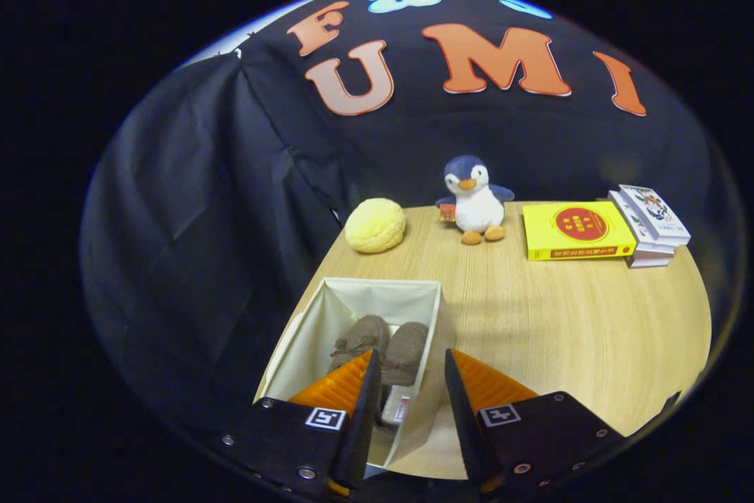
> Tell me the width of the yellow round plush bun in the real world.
0.152 m
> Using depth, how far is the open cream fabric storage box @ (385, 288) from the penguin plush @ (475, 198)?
0.328 m
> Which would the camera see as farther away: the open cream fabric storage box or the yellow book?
the yellow book
